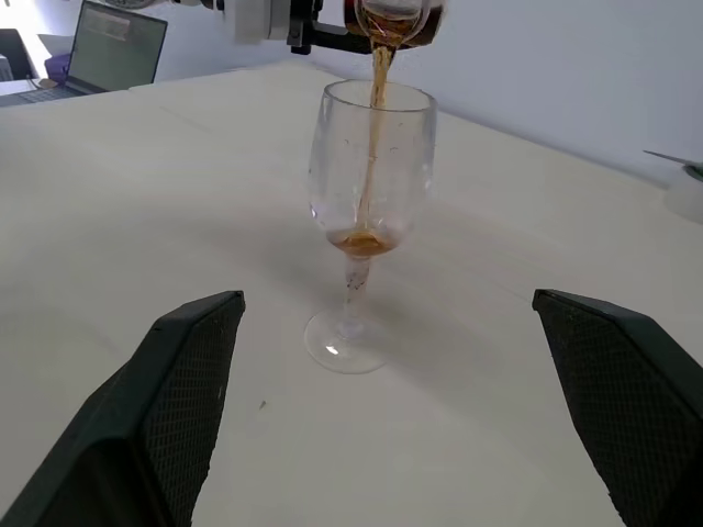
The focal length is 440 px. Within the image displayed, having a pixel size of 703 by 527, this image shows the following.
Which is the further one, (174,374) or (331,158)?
(331,158)

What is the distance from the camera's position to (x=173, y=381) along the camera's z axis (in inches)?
2.54

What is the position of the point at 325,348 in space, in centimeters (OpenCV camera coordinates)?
(-1.6, 6.2, 31.8)

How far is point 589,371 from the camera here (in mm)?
81

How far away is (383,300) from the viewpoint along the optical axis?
36.6cm

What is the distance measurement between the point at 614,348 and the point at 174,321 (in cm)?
7.6

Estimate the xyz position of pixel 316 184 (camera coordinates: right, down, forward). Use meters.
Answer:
(-0.017, -0.044, 0.240)

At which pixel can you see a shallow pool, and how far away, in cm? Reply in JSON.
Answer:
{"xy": [359, 240], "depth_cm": 24.6}

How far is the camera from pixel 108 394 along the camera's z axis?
6.1 cm

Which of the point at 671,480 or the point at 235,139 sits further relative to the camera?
the point at 235,139

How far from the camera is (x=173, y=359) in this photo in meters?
0.066

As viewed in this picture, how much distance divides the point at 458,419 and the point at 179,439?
0.246 meters

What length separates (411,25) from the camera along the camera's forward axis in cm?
22.7

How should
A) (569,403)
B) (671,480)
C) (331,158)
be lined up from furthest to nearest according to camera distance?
(331,158) > (569,403) > (671,480)

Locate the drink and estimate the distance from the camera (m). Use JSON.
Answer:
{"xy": [375, 131], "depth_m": 0.210}

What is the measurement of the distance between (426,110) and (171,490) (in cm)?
19.8

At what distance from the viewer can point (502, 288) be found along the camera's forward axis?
397 millimetres

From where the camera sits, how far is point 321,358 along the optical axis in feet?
1.022

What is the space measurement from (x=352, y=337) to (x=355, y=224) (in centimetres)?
11.9
